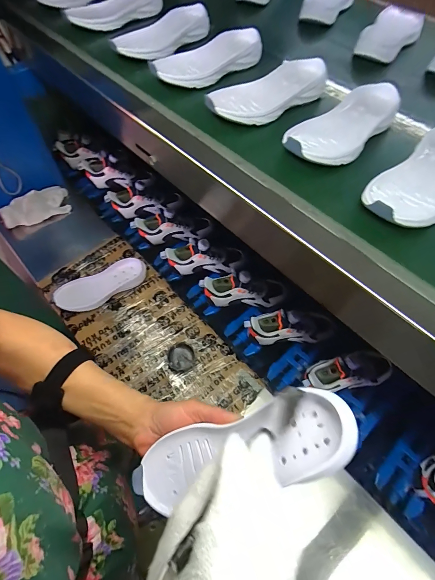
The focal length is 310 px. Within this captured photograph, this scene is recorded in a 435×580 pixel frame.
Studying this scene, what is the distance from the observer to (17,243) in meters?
0.888

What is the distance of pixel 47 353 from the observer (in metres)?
0.353

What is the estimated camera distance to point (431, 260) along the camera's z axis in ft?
1.253

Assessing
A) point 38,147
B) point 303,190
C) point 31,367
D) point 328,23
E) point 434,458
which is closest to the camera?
point 31,367

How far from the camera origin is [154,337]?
69.3 cm

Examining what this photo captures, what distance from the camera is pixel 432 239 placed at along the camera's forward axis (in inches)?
14.71

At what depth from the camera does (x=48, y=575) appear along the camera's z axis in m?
0.197

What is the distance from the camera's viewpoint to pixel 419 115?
0.507 m

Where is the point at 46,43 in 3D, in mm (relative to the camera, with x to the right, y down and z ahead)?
(-340, -490, 621)

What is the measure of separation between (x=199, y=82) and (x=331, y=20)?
1.184 ft

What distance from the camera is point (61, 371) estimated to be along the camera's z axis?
35.7 centimetres

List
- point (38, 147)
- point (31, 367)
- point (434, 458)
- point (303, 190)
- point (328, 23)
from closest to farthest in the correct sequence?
point (31, 367), point (303, 190), point (434, 458), point (328, 23), point (38, 147)

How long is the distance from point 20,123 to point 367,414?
3.700ft

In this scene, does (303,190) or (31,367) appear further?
(303,190)

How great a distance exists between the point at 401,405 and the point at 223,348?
0.412 m

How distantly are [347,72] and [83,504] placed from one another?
80.0 cm

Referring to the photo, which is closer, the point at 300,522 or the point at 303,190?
the point at 303,190

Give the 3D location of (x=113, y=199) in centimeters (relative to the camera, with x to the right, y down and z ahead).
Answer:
(-28.7, -25.0, 85.2)

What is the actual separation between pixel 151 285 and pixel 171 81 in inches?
16.64

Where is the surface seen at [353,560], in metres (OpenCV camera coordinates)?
(0.482, 0.966, 1.080)

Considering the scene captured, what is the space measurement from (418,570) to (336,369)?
91.1 cm

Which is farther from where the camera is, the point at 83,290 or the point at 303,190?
the point at 83,290

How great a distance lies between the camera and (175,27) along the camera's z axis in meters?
0.569
